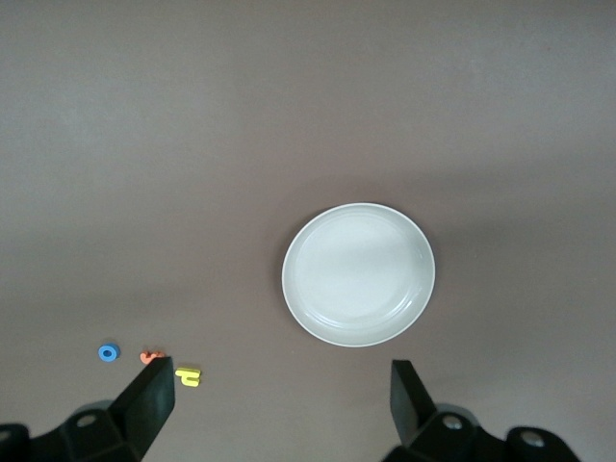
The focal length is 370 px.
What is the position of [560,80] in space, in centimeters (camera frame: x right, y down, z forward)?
(30.3, -18.4, 44.7)

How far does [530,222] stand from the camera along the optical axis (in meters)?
0.491

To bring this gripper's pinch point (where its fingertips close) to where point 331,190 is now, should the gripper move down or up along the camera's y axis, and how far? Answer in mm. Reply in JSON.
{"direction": "up", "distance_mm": 113}

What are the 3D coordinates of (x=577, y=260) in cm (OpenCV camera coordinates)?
(36.7, 3.8, 50.6)

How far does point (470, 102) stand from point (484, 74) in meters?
0.035

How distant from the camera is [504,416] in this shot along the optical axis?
0.567 m

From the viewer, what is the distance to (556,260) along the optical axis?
0.505 meters

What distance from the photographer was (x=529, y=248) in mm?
500

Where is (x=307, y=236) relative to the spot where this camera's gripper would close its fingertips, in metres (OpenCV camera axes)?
(0.007, -0.055, 0.314)

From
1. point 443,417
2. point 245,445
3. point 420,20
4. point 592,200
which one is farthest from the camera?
point 245,445

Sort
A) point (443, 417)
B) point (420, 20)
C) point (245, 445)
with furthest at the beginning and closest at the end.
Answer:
point (245, 445), point (420, 20), point (443, 417)

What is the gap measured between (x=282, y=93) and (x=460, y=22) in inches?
8.72

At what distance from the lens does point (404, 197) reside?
47.7cm

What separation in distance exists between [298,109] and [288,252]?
175 millimetres

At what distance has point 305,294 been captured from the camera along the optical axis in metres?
0.502

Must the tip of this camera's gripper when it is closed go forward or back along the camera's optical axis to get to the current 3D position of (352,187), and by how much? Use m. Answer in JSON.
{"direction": "forward", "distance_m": 0.308}

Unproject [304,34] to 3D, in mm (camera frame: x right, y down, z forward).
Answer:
(-7, -228, 425)

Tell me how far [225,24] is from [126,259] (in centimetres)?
31.5

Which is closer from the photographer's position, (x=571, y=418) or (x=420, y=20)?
(x=420, y=20)

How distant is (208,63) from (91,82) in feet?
0.454

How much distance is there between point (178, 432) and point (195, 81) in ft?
1.643

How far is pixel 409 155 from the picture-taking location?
464mm

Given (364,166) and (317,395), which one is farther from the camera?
(317,395)

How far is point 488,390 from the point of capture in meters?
0.554

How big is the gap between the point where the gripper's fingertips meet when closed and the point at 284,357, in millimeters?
387

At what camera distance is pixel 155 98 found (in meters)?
0.437
